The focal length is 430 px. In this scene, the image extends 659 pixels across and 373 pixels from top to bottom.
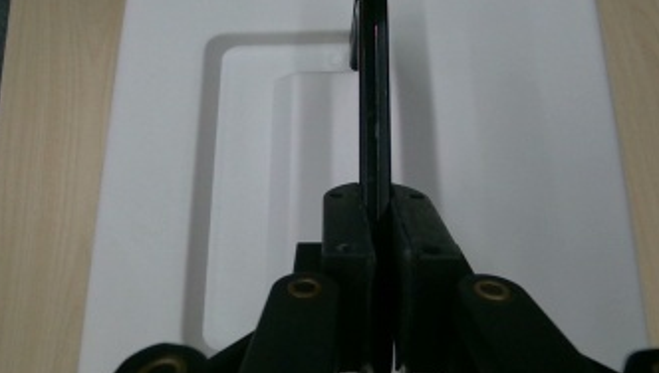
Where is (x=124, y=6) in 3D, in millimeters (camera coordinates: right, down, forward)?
(-160, -140, 334)

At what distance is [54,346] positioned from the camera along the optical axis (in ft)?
0.910

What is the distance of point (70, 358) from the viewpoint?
27.6 centimetres

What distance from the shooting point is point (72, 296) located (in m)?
0.285

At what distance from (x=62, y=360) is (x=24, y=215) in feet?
0.336

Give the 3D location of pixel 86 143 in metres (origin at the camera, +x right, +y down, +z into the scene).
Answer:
(-0.175, -0.031, 0.308)

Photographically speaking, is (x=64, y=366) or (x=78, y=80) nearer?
(x=64, y=366)

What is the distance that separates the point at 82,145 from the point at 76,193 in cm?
3.5

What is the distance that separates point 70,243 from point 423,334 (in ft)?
0.949

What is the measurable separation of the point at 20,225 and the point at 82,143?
2.71 inches

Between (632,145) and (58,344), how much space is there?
0.417 meters

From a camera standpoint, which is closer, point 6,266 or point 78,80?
point 6,266

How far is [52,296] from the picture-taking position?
0.285 m

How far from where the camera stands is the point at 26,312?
282 mm

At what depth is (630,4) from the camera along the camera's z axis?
1.095 feet

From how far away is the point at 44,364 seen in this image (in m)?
0.275

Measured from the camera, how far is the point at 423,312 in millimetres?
78

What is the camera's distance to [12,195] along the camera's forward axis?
0.986ft

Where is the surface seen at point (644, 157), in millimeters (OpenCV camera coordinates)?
(226, -21, 308)

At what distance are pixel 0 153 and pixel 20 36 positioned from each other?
0.094 metres
